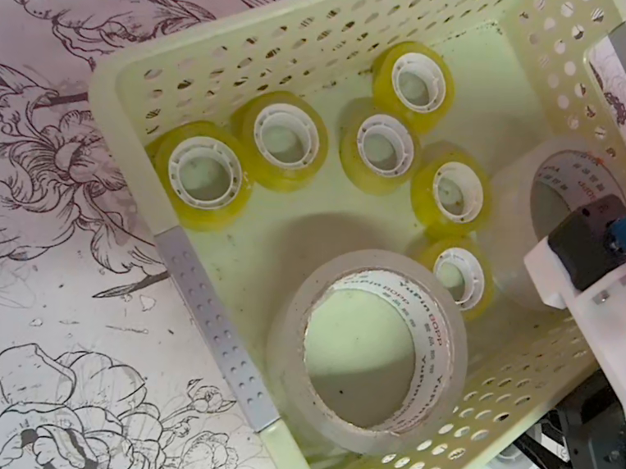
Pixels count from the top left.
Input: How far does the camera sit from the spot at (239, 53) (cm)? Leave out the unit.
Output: 26.5
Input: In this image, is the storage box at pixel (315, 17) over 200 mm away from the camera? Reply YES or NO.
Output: YES
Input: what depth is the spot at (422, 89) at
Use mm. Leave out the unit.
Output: 357
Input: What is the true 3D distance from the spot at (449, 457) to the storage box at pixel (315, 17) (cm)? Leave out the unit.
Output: 19.9
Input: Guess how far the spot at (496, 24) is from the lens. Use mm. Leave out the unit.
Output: 388
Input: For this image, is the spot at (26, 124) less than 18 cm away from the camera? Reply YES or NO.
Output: NO
